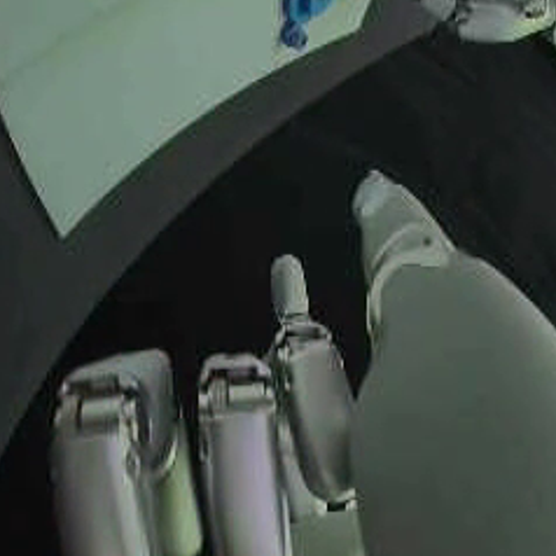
Work out how far the point at (293, 29) is from the camera's viewpoint. In mm, please. 257 mm.
What's the distance to the point at (237, 50) from the camera position? In mm, please. 241 mm.
I need the actual distance from the point at (346, 22) to the point at (122, 223), not the on-screen one. In mm, please. 305 mm.
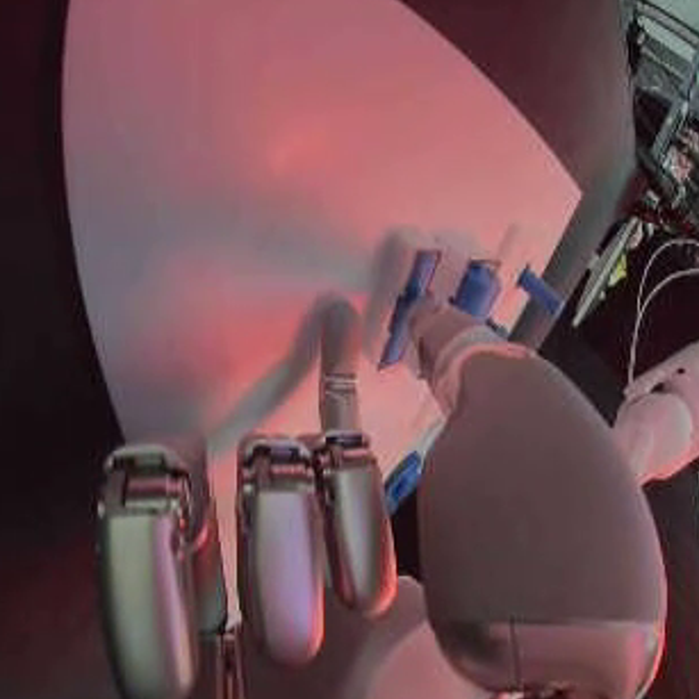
Work out how far the point at (149, 415) is from the camera's viewpoint. In mm, please. 94 mm.
What's the distance to the point at (436, 283) from the camera position? In mm, please. 144 mm.
I need the actual distance from the point at (404, 461) to the point at (401, 167), not the on-screen one. In mm, please. 269 mm.
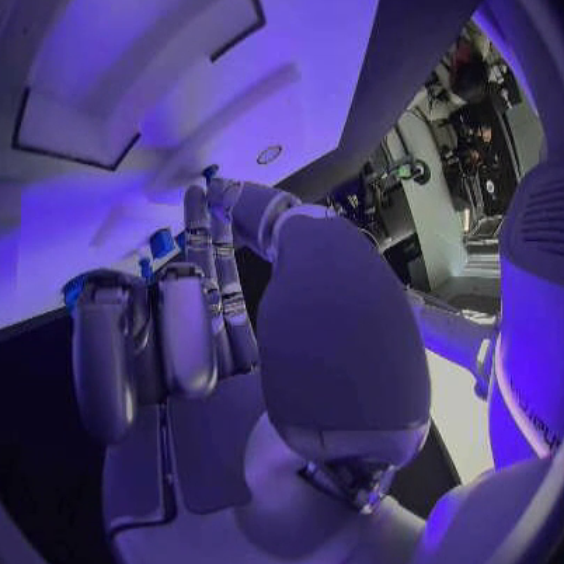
Work out how far the point at (257, 148) is from the camera's viewpoint. In mm, please. 124 mm.
What's the distance to the point at (392, 121) from the camera position? In mm, please. 219 mm.
I need the actual distance from the point at (254, 103) to the point at (277, 111), not the on-screen one. In mm, please. 23 mm.
